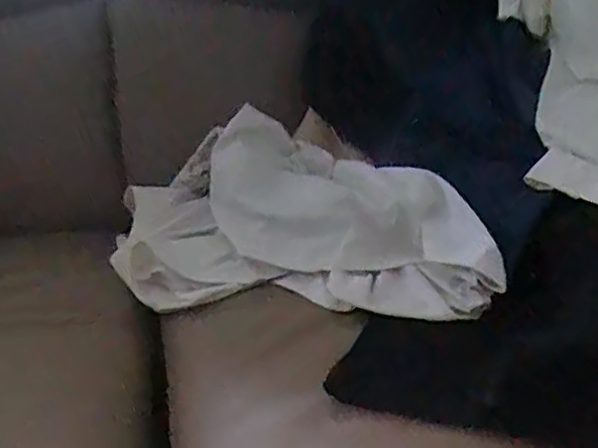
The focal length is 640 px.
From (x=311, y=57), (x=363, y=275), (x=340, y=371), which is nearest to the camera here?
(x=340, y=371)

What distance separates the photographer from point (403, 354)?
48.1 cm

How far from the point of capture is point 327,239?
0.635 m

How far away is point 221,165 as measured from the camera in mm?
692

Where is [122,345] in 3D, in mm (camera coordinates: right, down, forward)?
(-184, 126, 669)

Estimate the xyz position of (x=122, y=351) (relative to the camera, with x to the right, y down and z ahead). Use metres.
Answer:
(-0.178, 0.128, 0.647)

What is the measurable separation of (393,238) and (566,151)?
0.187 meters

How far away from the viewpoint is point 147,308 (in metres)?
0.629

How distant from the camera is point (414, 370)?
18.14 inches

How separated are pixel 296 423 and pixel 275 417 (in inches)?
0.73

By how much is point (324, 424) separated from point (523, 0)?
20.48 inches

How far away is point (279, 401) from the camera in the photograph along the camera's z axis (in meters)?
0.486

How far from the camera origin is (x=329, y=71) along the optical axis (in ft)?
2.536

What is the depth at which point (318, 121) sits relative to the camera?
0.803 m

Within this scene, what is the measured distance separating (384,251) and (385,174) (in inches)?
3.47

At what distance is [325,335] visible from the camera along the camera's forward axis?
0.544 m

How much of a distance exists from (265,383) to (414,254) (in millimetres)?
180

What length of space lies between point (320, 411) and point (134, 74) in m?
0.716

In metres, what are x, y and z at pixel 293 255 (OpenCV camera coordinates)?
(-0.006, 0.031, 0.637)

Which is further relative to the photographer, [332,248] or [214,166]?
[214,166]

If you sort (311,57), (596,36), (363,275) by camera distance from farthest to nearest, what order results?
(311,57) → (596,36) → (363,275)

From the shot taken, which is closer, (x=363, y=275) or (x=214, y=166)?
(x=363, y=275)

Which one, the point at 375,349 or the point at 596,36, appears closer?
the point at 375,349
